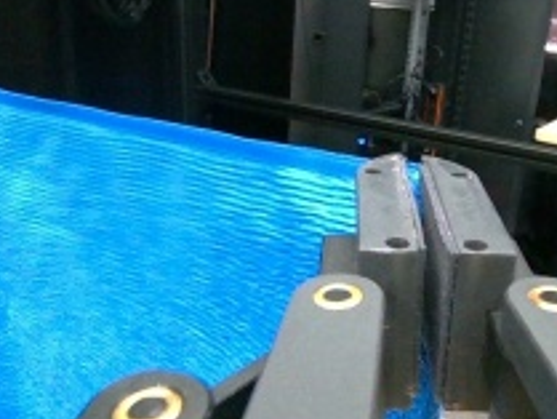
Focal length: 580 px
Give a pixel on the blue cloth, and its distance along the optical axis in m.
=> (91,268), 0.209 meters
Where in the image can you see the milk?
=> Milk not visible
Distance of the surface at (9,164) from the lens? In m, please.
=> Approximately 0.232 meters
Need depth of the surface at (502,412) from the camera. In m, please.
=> Approximately 0.072 meters
